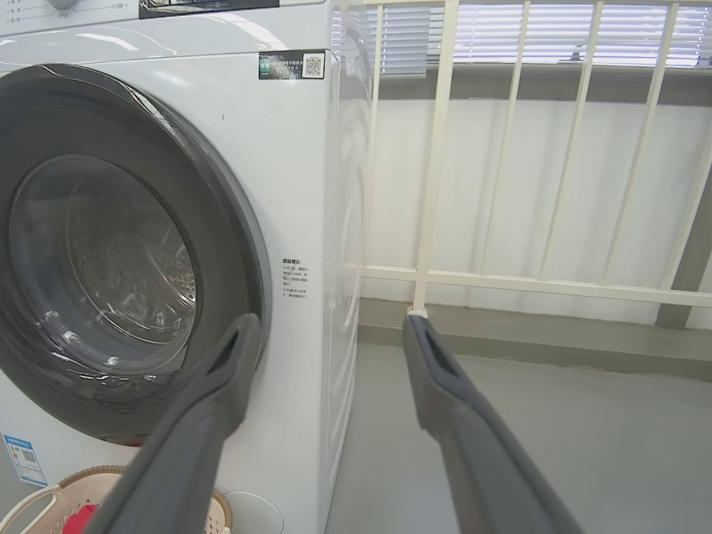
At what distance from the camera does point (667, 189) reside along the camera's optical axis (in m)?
1.317

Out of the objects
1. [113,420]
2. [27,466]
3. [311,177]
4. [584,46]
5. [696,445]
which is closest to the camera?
[311,177]

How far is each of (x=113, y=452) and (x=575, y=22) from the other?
5.210 feet

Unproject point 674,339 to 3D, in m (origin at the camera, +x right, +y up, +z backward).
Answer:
(1.120, -0.256, -1.337)

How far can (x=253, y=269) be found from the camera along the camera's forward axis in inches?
14.99

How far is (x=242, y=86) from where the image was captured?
1.226 feet

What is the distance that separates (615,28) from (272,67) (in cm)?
125.5

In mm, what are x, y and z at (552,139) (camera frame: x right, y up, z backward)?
(645, 417, -1290)

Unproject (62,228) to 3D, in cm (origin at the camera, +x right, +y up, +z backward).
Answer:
(-43.8, 5.9, -50.2)

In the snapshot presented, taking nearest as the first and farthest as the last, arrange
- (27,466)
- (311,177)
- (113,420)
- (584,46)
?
(311,177) → (113,420) → (27,466) → (584,46)

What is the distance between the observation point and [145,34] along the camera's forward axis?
0.371 m

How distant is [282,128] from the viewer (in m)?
0.380

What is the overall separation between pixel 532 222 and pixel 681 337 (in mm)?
688

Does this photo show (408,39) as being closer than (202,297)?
No

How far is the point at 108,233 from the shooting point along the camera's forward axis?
0.483 m

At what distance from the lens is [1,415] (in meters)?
0.550

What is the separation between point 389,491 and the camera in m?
0.707

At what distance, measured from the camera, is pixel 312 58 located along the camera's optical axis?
36.1 cm

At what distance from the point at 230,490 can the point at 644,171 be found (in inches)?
61.02

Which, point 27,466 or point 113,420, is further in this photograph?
point 27,466

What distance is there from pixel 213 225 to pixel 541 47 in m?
1.245

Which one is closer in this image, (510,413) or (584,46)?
(510,413)

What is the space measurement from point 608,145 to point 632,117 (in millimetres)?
100
